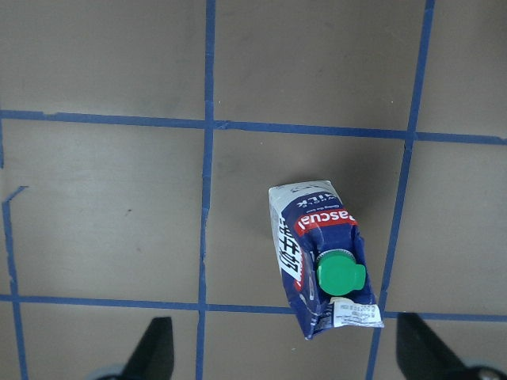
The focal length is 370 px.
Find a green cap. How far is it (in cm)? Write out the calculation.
Position in the image: (341, 276)
Edges: (317, 272), (365, 272)
Size in pixels = 365 − 317 = 48 px
True size ≈ 3.5 cm
Distance from the camera = focal length × true size ÷ size in pixels = 370 × 3.5 ÷ 48 = 27.0 cm
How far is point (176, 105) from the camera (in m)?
0.42
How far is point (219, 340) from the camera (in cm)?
49.7
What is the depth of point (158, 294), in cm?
47.9
